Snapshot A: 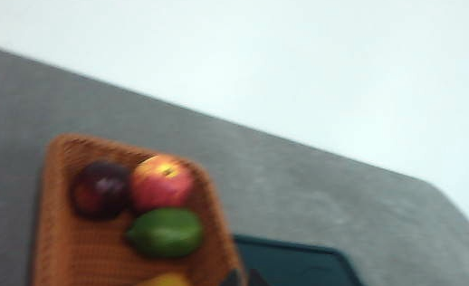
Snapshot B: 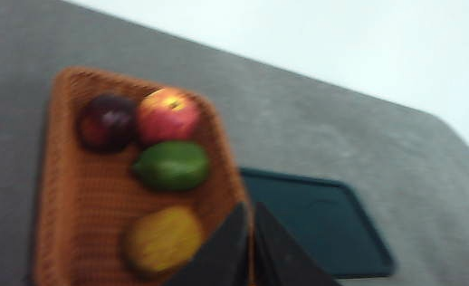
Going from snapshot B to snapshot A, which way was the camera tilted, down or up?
up
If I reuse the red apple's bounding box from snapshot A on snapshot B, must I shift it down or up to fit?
up
